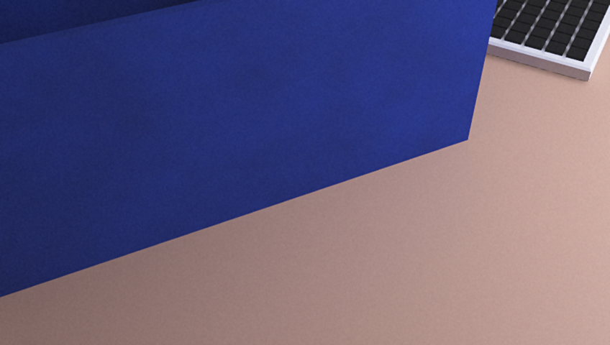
Along the viewing direction, how far away is pixel (x=347, y=311)? (in inches) 18.9
Depth estimate for pixel (x=492, y=38), please. (in inches) 27.9
So how far is pixel (x=347, y=311) from pixel (x=304, y=43)? (in inches) 6.7
Depth to pixel (x=36, y=54), please. (in inches) 15.5
How far from the camera would you say pixel (x=470, y=202) is? (in inches) 22.0
If I'm looking through this camera, how far away is pixel (x=57, y=231)? (in inches) 18.5
